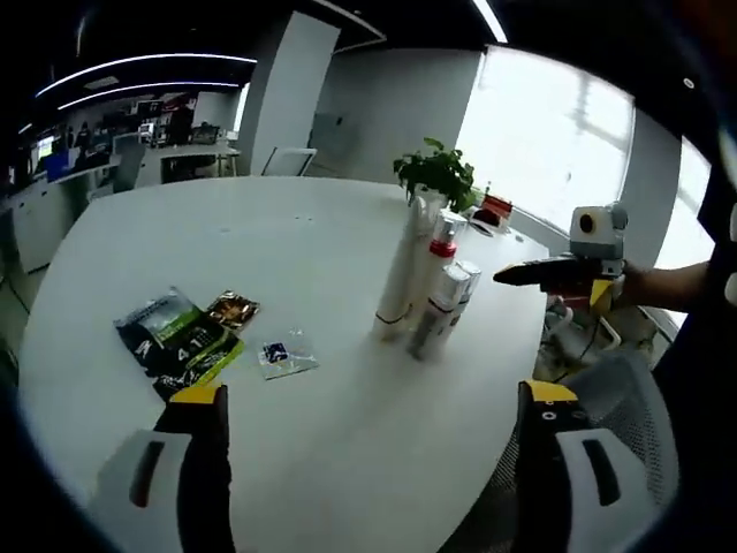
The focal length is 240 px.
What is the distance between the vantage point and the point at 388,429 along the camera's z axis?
0.658ft

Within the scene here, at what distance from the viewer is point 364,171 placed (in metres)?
2.99

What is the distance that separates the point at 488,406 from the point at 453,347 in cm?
10.5

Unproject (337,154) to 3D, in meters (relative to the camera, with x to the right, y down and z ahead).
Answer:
(-0.511, -1.729, 3.167)

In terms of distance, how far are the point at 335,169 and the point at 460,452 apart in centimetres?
358.1

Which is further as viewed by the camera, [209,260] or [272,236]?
[272,236]

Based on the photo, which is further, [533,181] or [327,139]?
[327,139]

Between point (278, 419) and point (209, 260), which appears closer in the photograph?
point (278, 419)

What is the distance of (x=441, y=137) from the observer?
2284 mm

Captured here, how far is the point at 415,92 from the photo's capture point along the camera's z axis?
2272mm

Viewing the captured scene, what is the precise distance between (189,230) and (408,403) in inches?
20.62

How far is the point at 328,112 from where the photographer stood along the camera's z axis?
10.058ft

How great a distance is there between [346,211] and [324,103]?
11.377 ft

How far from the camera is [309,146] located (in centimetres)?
344.7

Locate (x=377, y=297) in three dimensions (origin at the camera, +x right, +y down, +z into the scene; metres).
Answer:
(0.006, 0.036, 0.390)

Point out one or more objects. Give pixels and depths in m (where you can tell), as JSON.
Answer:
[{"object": "mesh chair", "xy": [605, 396]}, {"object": "red collar", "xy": [441, 249], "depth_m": 0.280}, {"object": "potted plant", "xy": [435, 173], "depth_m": 0.917}, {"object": "tall cream tube", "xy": [402, 274], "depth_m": 0.260}, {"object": "white round table", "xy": [232, 230], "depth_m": 0.456}]

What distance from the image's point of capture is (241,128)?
231.4 cm

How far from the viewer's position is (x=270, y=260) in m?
0.40
